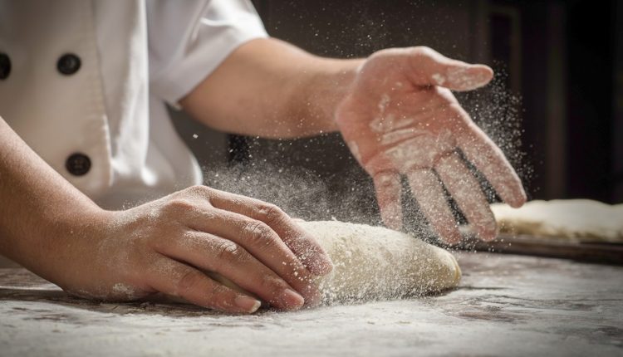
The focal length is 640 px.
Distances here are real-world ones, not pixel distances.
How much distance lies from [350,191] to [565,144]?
14.0ft

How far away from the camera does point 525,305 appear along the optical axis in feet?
4.19

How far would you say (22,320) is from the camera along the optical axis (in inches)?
40.3

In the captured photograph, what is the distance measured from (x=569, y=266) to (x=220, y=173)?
3.70 feet

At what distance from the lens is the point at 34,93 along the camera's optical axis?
180 centimetres

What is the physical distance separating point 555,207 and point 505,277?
1.28m

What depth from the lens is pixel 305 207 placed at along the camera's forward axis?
1696mm

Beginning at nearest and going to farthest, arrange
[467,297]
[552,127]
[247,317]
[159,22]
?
[247,317]
[467,297]
[159,22]
[552,127]

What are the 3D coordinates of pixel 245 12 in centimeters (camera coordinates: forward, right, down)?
(236, -25, -62)

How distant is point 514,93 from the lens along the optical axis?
17.3ft

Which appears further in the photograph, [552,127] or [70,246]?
[552,127]

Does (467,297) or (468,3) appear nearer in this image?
(467,297)

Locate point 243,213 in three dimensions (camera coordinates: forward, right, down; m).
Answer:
(1.18, -0.13, 0.07)

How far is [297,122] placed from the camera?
2.13m

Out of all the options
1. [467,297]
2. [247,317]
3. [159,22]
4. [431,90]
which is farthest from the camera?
[159,22]

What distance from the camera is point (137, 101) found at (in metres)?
1.95

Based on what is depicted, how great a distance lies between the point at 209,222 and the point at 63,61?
956 mm

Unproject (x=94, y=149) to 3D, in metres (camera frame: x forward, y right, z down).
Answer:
(1.81, -0.62, -0.08)

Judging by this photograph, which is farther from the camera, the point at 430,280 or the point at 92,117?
the point at 92,117

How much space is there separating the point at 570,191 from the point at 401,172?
4270mm

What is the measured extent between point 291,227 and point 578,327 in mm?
520

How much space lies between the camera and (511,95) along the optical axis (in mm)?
4848

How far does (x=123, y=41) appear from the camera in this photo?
1899 mm
